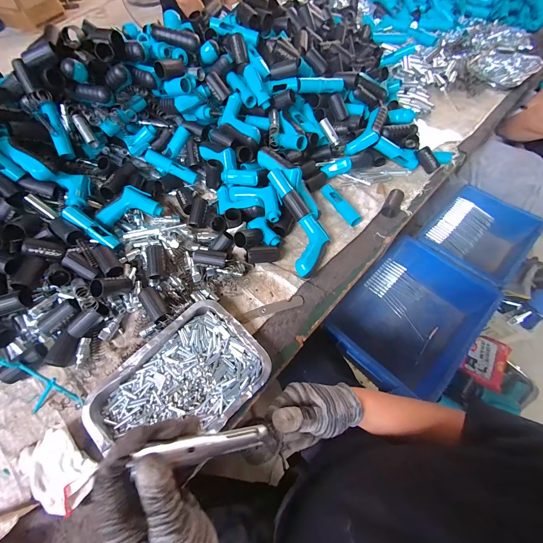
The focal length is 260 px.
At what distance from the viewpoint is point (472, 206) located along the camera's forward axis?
880 millimetres

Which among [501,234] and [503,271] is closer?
[503,271]

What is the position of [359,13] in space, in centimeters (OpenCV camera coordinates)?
(35.4, -104.3, 103.6)

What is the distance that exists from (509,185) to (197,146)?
1.013 m

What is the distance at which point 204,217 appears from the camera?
577mm

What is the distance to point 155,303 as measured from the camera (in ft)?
1.491

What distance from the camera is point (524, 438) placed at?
0.769 ft

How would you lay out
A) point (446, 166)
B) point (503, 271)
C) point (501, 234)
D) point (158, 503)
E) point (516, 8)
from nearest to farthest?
point (158, 503) < point (446, 166) < point (503, 271) < point (501, 234) < point (516, 8)

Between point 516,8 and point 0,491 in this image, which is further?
point 516,8

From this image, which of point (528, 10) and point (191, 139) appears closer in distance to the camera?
point (191, 139)

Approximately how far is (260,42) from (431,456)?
2.917 ft

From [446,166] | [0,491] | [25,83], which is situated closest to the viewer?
[0,491]

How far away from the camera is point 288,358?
1.501 feet

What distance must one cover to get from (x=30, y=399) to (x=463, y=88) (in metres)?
1.378

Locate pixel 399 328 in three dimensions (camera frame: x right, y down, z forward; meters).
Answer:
(0.390, 0.175, 0.786)

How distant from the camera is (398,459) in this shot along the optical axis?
0.998 feet

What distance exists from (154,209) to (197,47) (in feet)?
1.268

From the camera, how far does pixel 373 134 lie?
0.635 m

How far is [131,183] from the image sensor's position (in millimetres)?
584

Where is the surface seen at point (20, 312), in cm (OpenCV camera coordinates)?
(-46.1, 7.5, 47.2)

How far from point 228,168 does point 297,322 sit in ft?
1.249

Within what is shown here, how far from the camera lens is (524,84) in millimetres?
856

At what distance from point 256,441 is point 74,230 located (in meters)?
0.513
